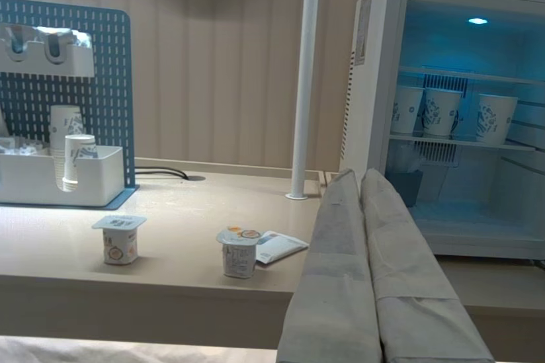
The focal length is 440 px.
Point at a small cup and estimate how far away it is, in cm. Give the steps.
Pixel: (237, 238)
Opposite edges: (231, 276), (240, 227)
Size in pixels = √((240 - 231)² + (276 - 227)²) = 50 px
Physical size ≈ 7.4 cm
Distance from the camera = focal length · physical size / size in pixels = 440 · 7.4 / 50 = 65.1 cm
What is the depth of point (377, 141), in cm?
69.9
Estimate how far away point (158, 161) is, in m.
1.242
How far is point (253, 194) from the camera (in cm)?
109.1
